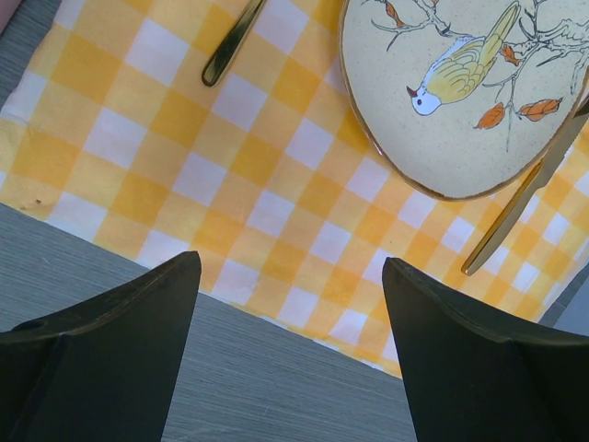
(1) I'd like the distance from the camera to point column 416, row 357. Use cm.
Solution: 11.0
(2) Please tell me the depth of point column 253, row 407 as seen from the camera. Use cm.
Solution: 28.5
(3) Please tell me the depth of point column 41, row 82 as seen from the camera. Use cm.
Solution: 17.9
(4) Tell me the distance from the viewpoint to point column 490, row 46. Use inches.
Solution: 9.7
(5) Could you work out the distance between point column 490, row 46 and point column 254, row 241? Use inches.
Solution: 8.3
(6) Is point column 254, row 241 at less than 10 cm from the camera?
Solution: no
